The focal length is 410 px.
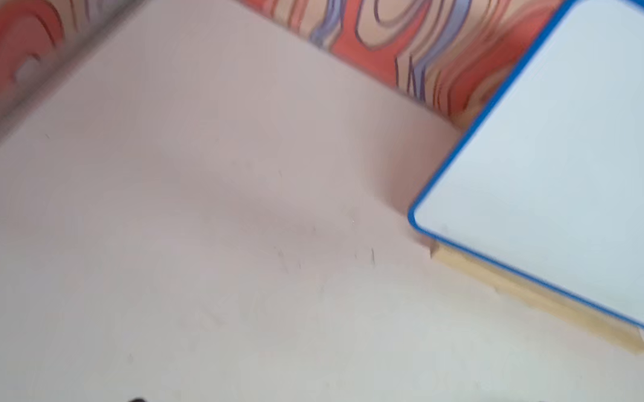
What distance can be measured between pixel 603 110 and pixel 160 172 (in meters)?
0.329

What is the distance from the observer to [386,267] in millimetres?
367

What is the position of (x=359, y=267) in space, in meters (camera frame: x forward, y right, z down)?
(0.357, 0.034, 0.056)

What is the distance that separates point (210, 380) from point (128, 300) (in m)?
0.079

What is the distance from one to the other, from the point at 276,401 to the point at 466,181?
20.7 cm

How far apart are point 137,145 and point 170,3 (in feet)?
0.567

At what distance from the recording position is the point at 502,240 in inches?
13.33

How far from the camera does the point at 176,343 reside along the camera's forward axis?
288 mm

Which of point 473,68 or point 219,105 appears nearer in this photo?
point 219,105

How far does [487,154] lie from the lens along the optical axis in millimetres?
291

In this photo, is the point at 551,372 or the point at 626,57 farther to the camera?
the point at 551,372

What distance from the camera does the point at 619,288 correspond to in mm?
346

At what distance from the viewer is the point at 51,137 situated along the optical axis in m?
0.329

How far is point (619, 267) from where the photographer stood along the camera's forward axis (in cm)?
33.2

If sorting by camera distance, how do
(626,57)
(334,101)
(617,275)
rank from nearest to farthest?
1. (626,57)
2. (617,275)
3. (334,101)

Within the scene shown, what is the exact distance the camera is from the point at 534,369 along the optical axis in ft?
1.193

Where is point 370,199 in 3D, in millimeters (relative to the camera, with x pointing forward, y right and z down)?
(395, 47, -1)

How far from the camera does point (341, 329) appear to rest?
1.071 ft

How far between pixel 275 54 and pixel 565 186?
0.311 m

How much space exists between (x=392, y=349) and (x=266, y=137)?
0.702ft

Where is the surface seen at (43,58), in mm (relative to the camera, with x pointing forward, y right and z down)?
(399, -266, -128)

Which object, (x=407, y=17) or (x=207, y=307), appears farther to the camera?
(x=407, y=17)

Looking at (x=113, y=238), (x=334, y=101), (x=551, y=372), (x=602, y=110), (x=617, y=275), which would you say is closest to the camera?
(x=602, y=110)
